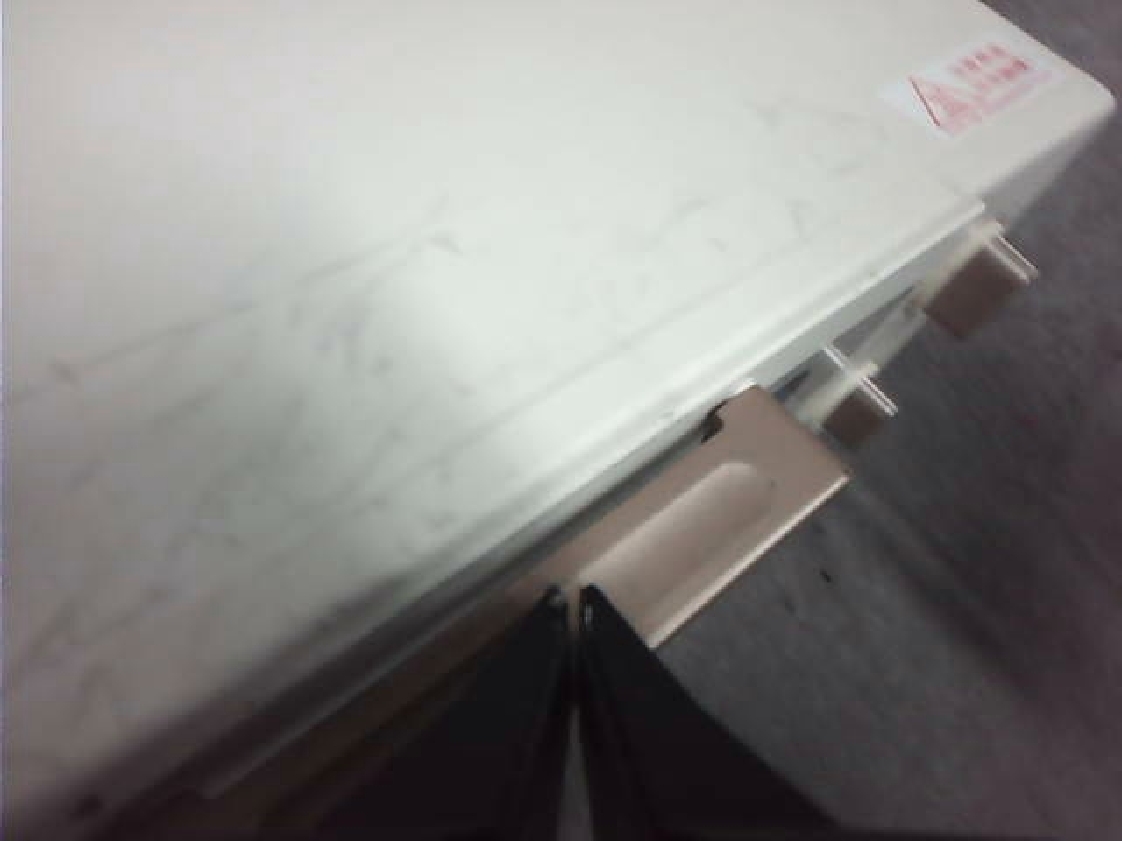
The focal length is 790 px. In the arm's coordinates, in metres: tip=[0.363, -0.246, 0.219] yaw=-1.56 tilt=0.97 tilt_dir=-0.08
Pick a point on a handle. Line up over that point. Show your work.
Handle: pixel (709, 524)
Going straight down, the gripper lands at: (574, 582)
Gap right in the image ≈ 0.024 m
Gap up in the image ≈ 0.011 m
Image right, in the arm's axes = (cos(yaw), sin(yaw)) = (cos(-1.56), sin(-1.56)) = (0.011, -1.000)
Image up, in the arm's axes = (-sin(yaw), cos(yaw)) = (1.000, 0.011)
Move = gap right · image right + gap up · image up = 0.024 · (0.011, -1.000) + 0.011 · (1.000, 0.011) = (0.011, -0.024) m
Target = tip + move = (0.363, -0.246) + (0.011, -0.024) = (0.374, -0.270) m
Length of the move = √(0.011² + (-0.024)²) = 0.026 m
Lined up before moving (within 0.02 m)? 0.026 ≥ 0.02, so no
